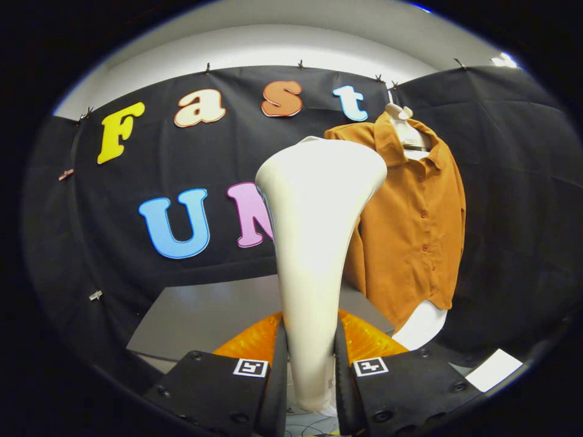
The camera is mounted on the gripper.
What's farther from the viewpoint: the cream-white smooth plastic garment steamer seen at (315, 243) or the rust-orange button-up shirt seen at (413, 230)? the rust-orange button-up shirt
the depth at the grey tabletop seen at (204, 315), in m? 0.365 m
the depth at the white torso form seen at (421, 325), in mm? 407 mm
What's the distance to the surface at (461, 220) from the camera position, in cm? 42.0 cm
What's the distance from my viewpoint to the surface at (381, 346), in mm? 74 mm
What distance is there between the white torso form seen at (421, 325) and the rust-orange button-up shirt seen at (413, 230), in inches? 13.3 in
